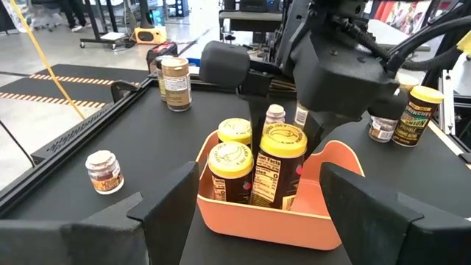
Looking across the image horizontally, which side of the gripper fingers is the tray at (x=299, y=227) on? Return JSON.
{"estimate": "right"}
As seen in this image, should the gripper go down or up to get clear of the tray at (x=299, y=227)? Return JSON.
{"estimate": "up"}
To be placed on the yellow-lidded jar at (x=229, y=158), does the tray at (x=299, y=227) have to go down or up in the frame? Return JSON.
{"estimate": "up"}
